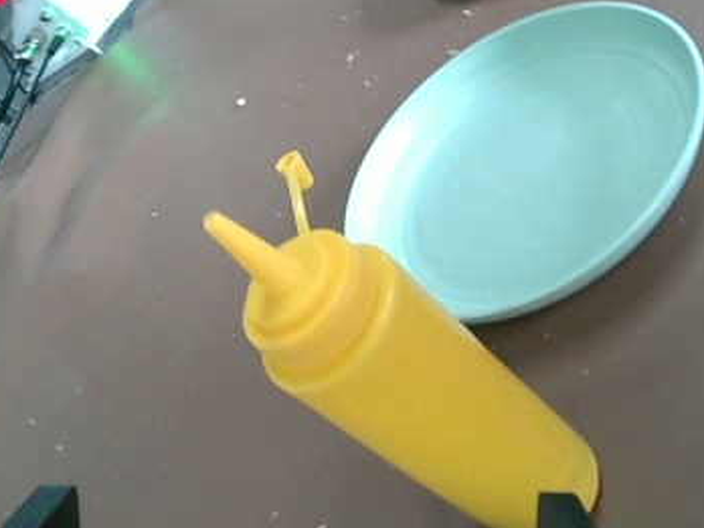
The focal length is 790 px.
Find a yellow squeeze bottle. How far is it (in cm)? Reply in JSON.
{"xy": [355, 340], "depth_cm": 20.2}
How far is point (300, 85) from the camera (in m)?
0.638
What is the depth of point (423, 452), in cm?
23.5
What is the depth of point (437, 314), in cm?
22.5
